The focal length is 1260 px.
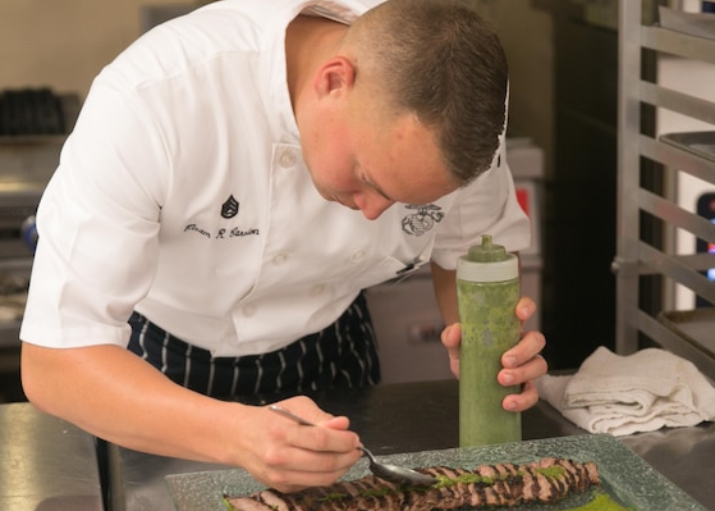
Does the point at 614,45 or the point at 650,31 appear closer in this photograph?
the point at 650,31

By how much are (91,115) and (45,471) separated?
44cm

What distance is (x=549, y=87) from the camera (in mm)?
3408

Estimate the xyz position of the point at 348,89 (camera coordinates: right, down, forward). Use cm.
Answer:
(-1, -19, 141)

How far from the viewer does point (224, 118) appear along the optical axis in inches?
63.4

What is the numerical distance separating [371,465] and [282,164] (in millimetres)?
452

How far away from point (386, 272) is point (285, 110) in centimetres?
36

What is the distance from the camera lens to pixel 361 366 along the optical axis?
2.06 metres

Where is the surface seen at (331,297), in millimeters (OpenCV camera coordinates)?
(-38, 62, 1859)

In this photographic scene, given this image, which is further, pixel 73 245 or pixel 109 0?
pixel 109 0

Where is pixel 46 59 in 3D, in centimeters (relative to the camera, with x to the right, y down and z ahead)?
(-80, -51, 326)

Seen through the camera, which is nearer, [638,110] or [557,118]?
[638,110]

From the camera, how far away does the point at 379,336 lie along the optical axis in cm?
291

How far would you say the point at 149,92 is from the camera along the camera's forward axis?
61.5 inches

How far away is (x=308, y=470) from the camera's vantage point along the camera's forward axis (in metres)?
1.31

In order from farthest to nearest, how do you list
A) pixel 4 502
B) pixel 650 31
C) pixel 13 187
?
pixel 13 187
pixel 650 31
pixel 4 502

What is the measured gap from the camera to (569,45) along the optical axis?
3.29 meters

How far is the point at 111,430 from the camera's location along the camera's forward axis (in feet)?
4.89

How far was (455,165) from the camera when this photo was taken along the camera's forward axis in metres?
1.37

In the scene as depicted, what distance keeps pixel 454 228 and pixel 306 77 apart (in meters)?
0.42

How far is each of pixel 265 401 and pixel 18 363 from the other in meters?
1.26

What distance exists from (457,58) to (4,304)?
1.72 m

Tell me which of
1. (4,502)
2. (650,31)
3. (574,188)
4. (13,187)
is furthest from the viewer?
(574,188)
